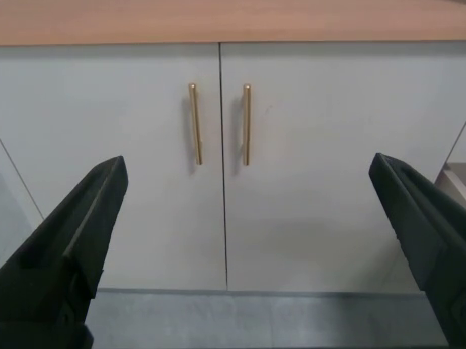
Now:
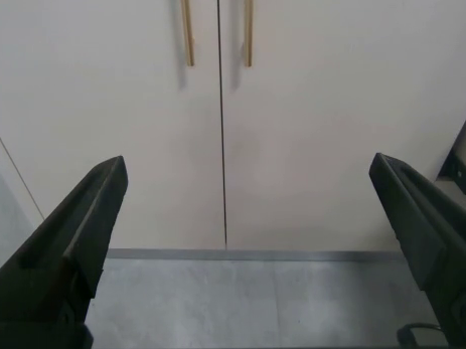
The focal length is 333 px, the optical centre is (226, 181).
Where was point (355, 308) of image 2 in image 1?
[340, 340]
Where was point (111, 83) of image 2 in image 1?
[132, 171]
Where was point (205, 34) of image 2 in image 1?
[211, 138]
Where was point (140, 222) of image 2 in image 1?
[152, 268]
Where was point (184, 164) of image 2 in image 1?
[192, 226]
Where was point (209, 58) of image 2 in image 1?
[214, 154]
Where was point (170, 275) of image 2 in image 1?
[177, 308]
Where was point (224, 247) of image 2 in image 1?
[225, 288]
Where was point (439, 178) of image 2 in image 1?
hidden
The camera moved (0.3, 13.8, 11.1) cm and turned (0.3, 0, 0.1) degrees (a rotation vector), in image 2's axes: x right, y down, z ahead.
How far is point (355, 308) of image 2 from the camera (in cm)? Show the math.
In image 1: (340, 340)
Lens distortion: small
Corrected for the turn = (340, 340) rotated by (-0.3, 0, -0.1) degrees = (341, 342)
Disparity in y = 342 - 308 = 34 px
Pixels from centre = 342 - 181 = 161 px
Depth = (focal length * move down - pixels from centre * move ahead) / disparity = (333 * 13.8 - 161 * 11.1) / 34 = (4595.4 - 1787.1) / 34 = 2808.3 / 34 = 82.6 cm
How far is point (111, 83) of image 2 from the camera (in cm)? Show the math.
In image 1: (132, 171)
Lens distortion: small
Corrected for the turn = (132, 171) rotated by (-0.3, 0, -0.1) degrees = (132, 173)
Disparity in y = 173 - 83 = 90 px
Pixels from centre = 173 - 181 = -8 px
Depth = (focal length * move down - pixels from centre * move ahead) / disparity = (333 * 13.8 - (-8) * 11.1) / 90 = (4595.4 - (-88.8)) / 90 = 4684.2 / 90 = 52.0 cm
